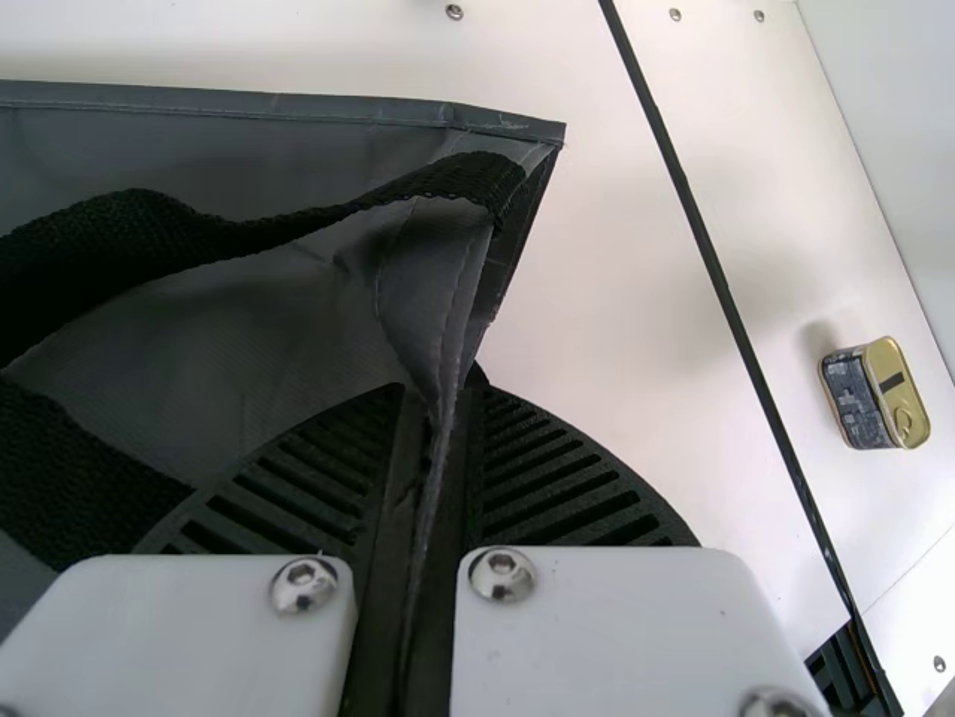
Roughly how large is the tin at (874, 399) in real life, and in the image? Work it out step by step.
Physical size: about 9.2 cm
Edge pixels: (853, 347), (893, 446)
Size in pixels = sqrt((893 - 853)^2 + (446 - 347)^2) = 107 px
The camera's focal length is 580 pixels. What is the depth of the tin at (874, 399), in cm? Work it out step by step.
Depth = focal length * physical size / size in pixels = 580 * 9.2 / 107 = 49.9 cm
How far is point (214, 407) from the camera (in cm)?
26.2
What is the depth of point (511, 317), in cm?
40.5
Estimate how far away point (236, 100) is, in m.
0.321
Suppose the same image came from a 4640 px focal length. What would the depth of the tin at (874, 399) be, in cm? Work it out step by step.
Depth = focal length * physical size / size in pixels = 4640 * 9.2 / 107 = 399.0 cm
